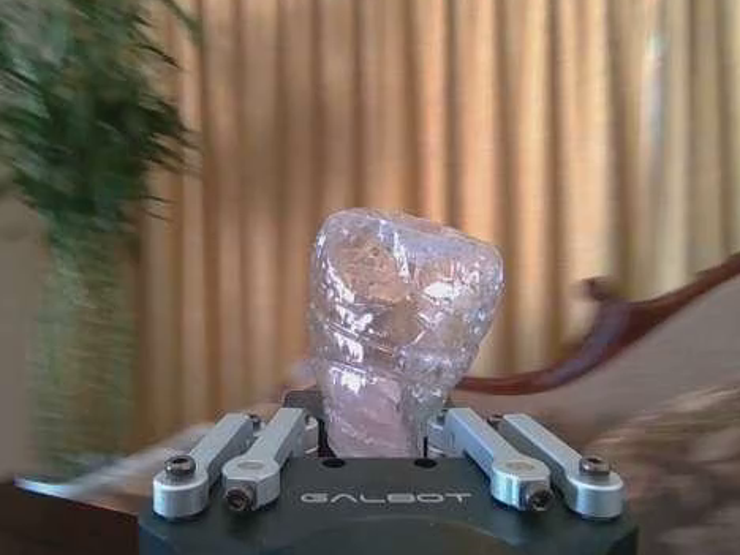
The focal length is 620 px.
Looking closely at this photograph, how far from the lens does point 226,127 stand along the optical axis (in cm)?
251.6

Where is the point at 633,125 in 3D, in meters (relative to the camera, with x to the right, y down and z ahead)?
(0.817, -0.474, 1.955)

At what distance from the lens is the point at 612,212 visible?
1978 millimetres

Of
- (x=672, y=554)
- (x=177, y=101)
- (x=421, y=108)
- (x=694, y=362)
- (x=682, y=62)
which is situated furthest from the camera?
(x=177, y=101)

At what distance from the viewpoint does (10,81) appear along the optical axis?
187.5 cm

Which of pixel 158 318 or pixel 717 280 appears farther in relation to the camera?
pixel 158 318

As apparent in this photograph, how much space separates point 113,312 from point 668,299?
64.35 inches

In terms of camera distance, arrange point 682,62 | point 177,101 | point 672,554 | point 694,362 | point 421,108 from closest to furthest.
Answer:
1. point 672,554
2. point 694,362
3. point 682,62
4. point 421,108
5. point 177,101

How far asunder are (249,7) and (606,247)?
165.6cm

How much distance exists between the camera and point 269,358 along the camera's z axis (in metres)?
2.53

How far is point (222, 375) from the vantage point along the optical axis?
257.8 centimetres

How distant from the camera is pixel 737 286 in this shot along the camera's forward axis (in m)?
1.41

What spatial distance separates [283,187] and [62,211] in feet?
2.76

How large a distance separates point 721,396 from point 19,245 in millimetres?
2687

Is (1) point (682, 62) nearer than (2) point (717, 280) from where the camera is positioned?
No

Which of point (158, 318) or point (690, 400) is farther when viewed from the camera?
point (158, 318)

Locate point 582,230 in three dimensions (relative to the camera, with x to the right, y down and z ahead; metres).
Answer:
(0.679, -0.154, 2.018)

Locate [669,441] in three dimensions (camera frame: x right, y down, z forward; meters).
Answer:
(0.576, 0.317, 1.228)

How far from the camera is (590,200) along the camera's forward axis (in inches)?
78.74

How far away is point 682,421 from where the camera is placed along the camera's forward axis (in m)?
1.24

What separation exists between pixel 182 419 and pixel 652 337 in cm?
193.5

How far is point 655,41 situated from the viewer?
1.92 m

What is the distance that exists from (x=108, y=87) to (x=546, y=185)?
144.7cm
